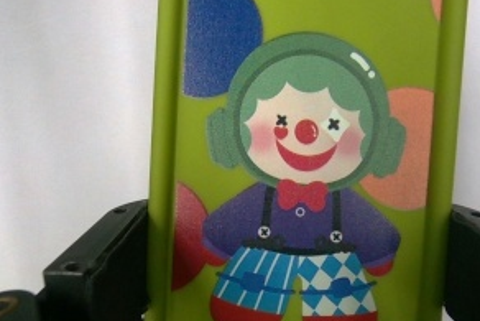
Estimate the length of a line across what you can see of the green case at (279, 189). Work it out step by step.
Real size ≈ 6.4 cm
Opposite edges: (150, 184), (449, 197)
Size in the image = √((449 − 150)² + (197 − 184)²) = 299 px
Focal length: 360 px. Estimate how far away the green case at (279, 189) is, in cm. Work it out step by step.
Distance = focal length × real size / size in the image = 360 × 6.4 / 299 = 7.7 cm
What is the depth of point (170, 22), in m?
0.075
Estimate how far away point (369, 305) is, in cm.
7.7
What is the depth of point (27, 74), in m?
0.174
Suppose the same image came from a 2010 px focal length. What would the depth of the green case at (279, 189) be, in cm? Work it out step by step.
Distance = focal length × real size / size in the image = 2010 × 6.4 / 299 = 43.0 cm
